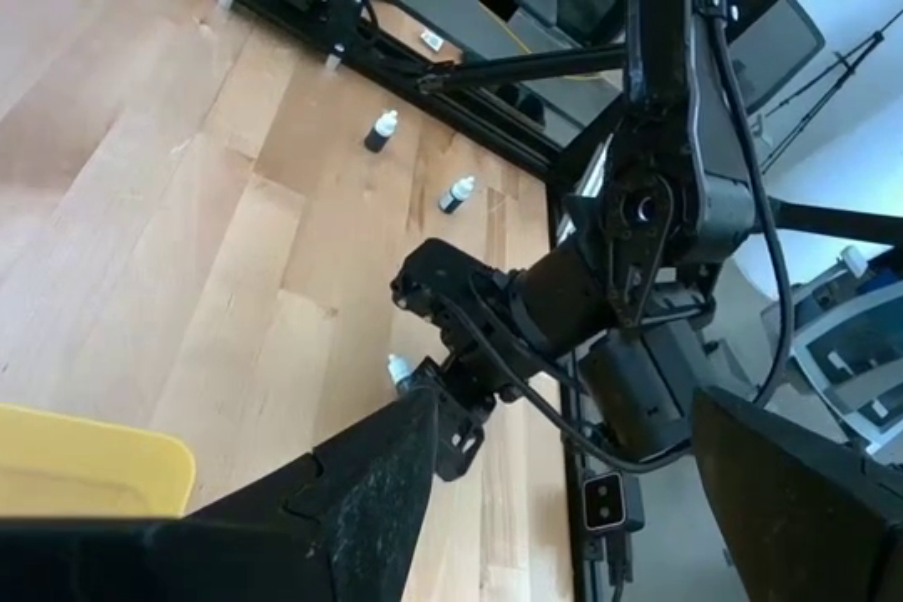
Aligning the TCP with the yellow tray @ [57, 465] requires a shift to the left.
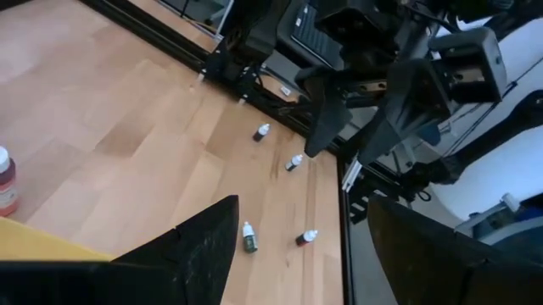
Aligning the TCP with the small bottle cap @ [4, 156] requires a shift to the left.
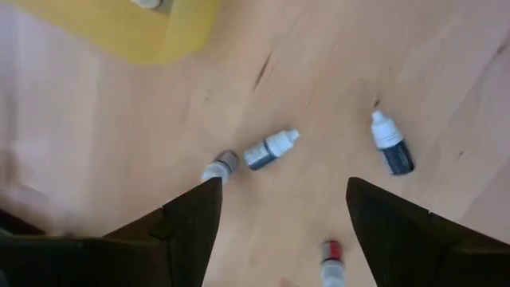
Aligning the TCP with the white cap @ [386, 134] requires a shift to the right.
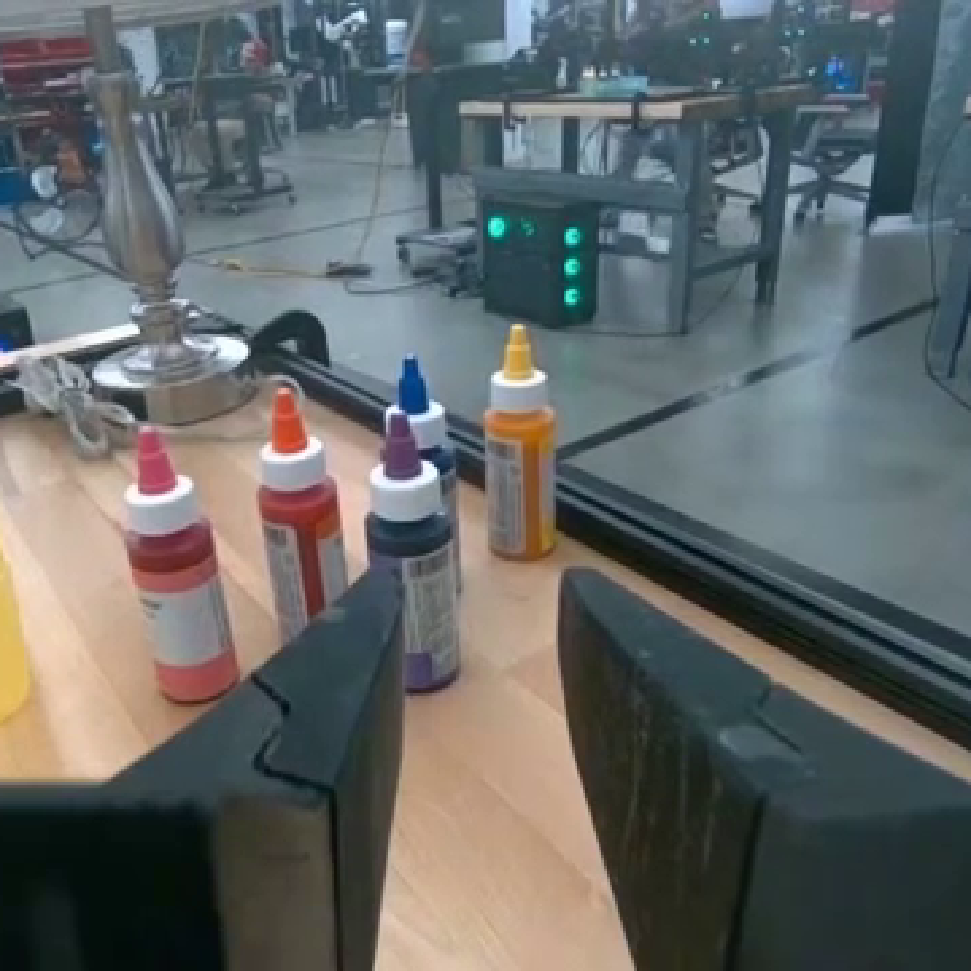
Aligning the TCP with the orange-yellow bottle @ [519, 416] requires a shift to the right.
